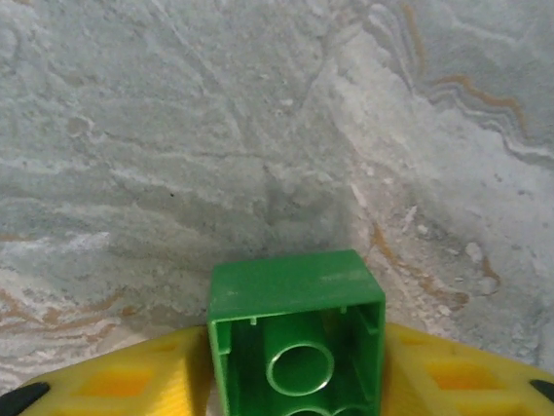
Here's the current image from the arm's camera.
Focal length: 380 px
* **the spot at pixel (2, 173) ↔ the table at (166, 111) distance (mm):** 35
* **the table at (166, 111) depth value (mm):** 75
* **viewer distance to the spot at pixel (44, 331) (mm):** 89
